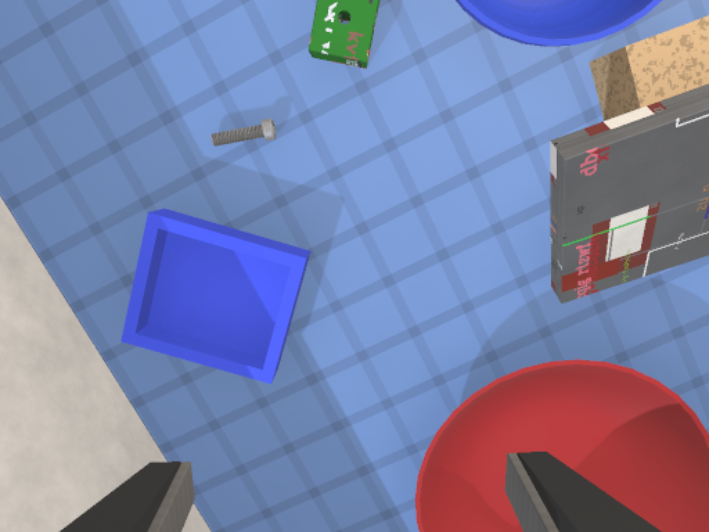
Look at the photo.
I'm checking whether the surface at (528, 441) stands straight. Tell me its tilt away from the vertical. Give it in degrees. 90°
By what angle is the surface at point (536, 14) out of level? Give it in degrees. 39°
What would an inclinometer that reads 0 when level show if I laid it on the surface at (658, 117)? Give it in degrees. 51°
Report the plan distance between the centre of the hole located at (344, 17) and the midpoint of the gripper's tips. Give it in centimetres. 14.1 cm
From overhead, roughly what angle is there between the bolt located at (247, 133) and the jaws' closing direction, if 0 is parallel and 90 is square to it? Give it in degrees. 9°
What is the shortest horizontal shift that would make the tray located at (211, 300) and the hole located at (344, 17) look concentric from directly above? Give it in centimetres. 17.7 cm
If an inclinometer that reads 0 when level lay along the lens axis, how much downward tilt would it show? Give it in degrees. 78°
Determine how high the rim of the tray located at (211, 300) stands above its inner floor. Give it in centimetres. 1.7 cm
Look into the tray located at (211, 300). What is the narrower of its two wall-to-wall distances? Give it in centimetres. 6.7 cm
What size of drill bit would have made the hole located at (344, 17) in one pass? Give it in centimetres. 0.7 cm
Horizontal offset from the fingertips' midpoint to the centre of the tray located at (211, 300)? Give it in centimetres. 9.1 cm
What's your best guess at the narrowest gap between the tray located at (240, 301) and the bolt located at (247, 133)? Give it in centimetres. 4.6 cm
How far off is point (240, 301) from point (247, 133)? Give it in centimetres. 10.3 cm
